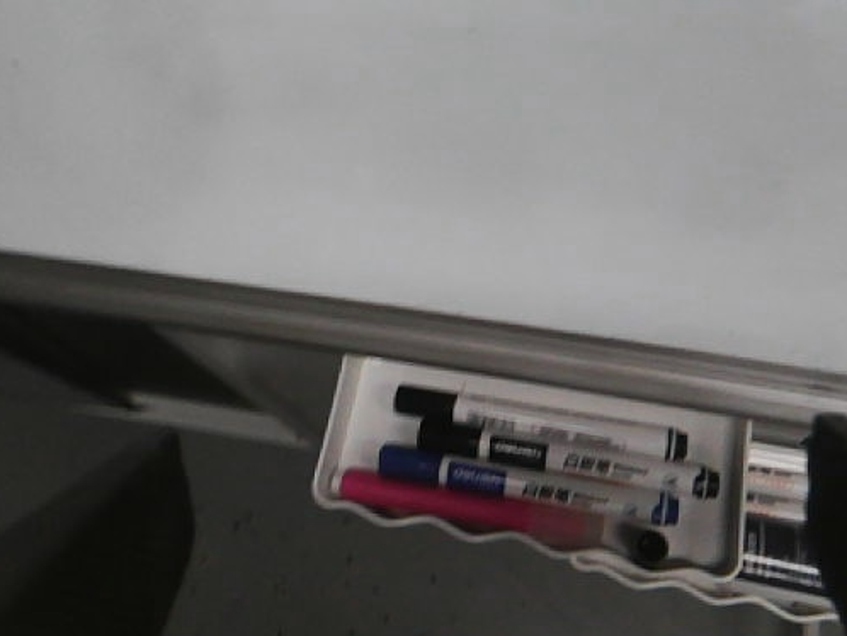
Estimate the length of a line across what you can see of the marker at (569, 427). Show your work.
Real span ≈ 14.5 cm
Endpoints: (394, 398), (686, 447)
Apparent span = sqrt((686 - 394)^2 + (447 - 398)^2) = 296 px
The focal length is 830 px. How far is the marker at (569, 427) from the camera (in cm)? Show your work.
Distance from the camera = focal length * real span / apparent span = 830 * 14.5 / 296 = 40.7 cm
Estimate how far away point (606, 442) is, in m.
0.397
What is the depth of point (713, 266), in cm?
23.6
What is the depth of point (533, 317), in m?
0.256
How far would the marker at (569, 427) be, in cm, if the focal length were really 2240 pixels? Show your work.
Distance from the camera = focal length * real span / apparent span = 2240 * 14.5 / 296 = 109.7 cm
